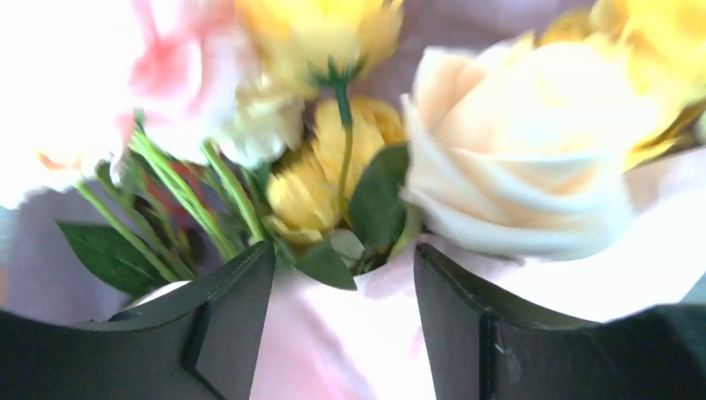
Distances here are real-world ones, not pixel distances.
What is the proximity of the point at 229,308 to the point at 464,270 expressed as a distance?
0.220ft

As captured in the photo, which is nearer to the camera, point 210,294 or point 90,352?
point 90,352

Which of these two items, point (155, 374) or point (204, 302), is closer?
point (155, 374)

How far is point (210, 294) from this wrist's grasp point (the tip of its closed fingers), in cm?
7.0

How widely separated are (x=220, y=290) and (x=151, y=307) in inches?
0.64

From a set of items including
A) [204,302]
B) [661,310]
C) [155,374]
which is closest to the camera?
[661,310]

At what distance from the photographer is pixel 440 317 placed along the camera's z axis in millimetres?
106

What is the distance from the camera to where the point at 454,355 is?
9.2 cm

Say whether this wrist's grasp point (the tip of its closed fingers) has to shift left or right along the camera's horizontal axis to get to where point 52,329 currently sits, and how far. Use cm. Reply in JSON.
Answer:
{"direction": "left", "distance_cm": 3.2}

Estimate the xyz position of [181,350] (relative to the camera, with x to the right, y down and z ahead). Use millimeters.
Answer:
(-32, 28, 68)

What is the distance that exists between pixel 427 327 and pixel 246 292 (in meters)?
0.06

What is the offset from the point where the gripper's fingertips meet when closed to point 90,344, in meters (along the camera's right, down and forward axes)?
(-0.030, 0.000, -0.103)

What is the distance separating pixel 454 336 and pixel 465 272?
0.02 meters

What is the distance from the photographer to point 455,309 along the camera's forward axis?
0.299 ft

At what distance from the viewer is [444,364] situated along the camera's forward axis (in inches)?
4.04

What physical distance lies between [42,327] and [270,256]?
10.2 cm

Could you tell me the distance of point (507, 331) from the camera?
0.203ft

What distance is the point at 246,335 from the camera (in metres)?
0.11

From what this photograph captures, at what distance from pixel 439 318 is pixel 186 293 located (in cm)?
7.1

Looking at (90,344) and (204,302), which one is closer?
(90,344)

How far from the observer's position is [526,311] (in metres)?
0.07

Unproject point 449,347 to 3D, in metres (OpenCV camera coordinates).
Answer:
(0.027, 0.038, 0.096)

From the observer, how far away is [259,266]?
124 mm

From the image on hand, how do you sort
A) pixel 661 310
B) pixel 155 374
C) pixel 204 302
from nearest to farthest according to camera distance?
pixel 661 310
pixel 155 374
pixel 204 302

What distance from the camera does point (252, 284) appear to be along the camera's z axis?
0.12m

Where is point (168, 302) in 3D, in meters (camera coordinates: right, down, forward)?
(-0.042, 0.023, 0.083)
